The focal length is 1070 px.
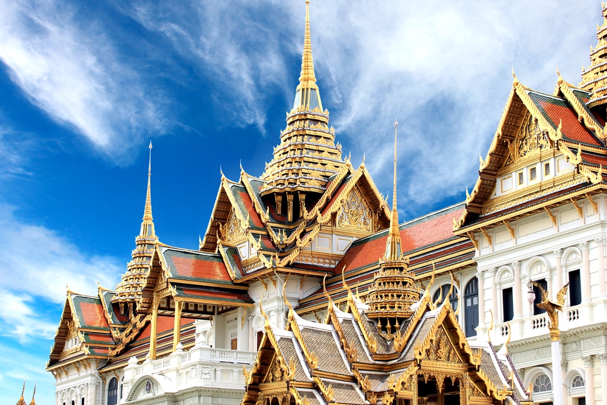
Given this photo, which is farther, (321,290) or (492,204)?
(321,290)

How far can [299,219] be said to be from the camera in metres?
46.8

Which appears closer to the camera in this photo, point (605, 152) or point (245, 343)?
point (605, 152)

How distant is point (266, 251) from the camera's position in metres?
44.2

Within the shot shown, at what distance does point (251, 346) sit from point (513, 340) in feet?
53.2

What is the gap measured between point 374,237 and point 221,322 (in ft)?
27.6

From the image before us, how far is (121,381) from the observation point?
174 feet

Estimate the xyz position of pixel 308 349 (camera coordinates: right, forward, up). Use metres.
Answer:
(0.09, 18.19, -2.50)

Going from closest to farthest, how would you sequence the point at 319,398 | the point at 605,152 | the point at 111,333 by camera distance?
the point at 319,398 < the point at 605,152 < the point at 111,333

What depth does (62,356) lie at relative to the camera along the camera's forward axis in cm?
6432

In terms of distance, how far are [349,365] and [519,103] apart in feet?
56.1

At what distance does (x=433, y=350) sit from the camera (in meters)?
18.3

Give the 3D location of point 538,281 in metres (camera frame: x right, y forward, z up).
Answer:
(6.95, 31.32, -2.33)

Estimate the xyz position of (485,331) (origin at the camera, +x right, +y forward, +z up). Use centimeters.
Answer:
(551, 3221, -391)

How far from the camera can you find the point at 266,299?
44186 mm

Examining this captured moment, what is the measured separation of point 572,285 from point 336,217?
55.8 ft

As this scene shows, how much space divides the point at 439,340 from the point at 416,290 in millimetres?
1986

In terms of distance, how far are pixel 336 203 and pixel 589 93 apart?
1448 cm

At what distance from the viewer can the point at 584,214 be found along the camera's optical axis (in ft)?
97.8

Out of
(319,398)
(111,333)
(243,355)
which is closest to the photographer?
(319,398)

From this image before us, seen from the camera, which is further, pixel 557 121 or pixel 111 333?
pixel 111 333

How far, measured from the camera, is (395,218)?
2120 centimetres

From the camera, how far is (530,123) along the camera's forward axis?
108ft
